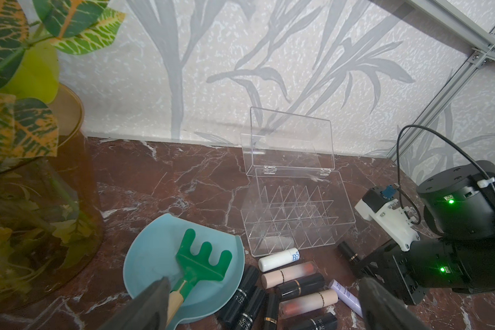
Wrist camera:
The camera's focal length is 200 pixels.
Is the lilac tube seen at [349, 299] positioned to the right of the end effector? (yes/no)
Yes

Pretend the robot grabs the blue dustpan seen at [150, 262] and brings it to the lilac tube seen at [349, 299]. Does the gripper carry it left or right in the frame?
Right

Say the robot moves its gripper 4 inches forward in the direction it's pointing. Would the fingertips end up past where they'd be level with the lilac tube seen at [349, 299]? (yes/no)
No

